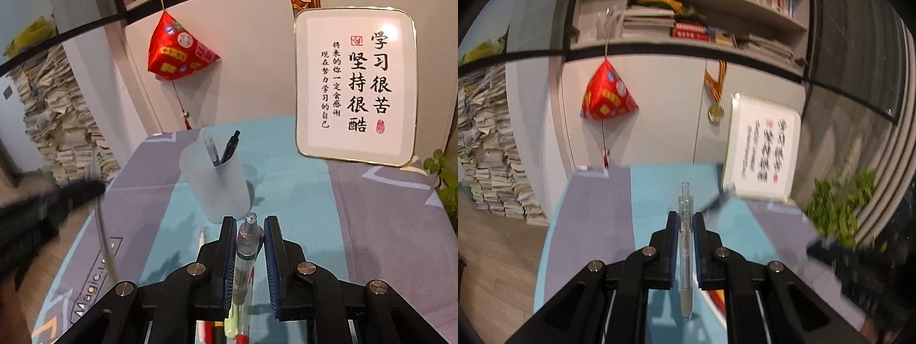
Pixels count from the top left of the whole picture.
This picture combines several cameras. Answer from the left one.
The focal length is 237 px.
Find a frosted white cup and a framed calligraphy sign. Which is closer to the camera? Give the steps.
Frosted white cup: pixel (216, 184), depth ≈ 26.6 cm
Framed calligraphy sign: pixel (355, 87), depth ≈ 31.2 cm
Comparison: 26.6 < 31.2
Closer: frosted white cup
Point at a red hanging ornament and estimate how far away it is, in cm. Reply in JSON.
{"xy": [179, 53], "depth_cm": 52.5}
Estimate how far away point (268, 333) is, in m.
0.18
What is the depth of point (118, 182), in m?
0.44
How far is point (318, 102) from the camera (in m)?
0.35
